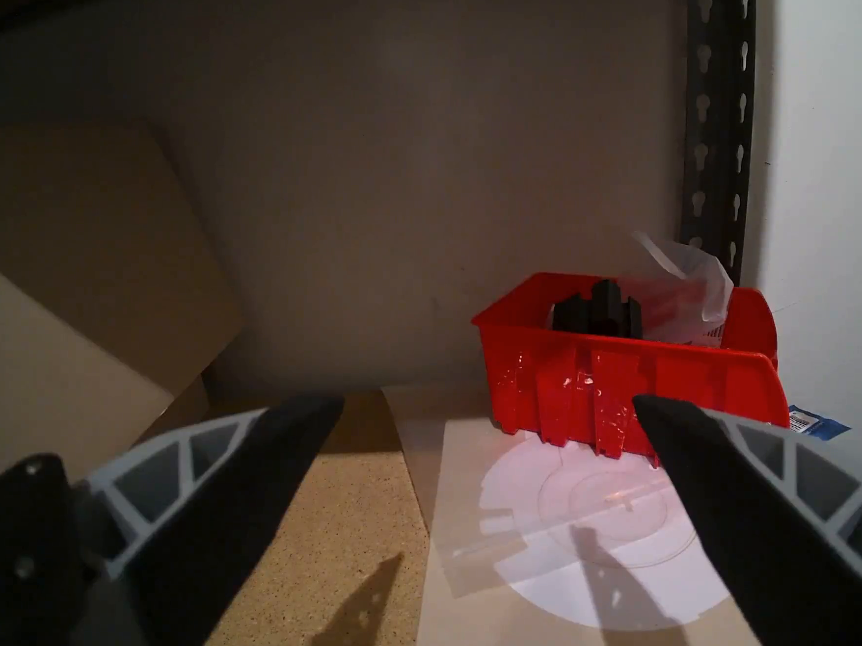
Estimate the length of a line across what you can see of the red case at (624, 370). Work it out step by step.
Real span ~ 14.5 cm
Edge pixels: (484, 360), (779, 382)
Apparent span = sqrt((779 - 484)**2 + (382 - 360)**2) = 296 px
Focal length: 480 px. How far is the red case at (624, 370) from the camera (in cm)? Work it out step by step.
Depth = focal length * real span / apparent span = 480 * 14.5 / 296 = 23.5 cm
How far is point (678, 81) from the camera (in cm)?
36.3
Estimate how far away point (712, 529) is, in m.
0.080
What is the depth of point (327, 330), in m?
0.420
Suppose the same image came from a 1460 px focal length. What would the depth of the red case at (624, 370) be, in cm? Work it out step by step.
Depth = focal length * real span / apparent span = 1460 * 14.5 / 296 = 71.5 cm
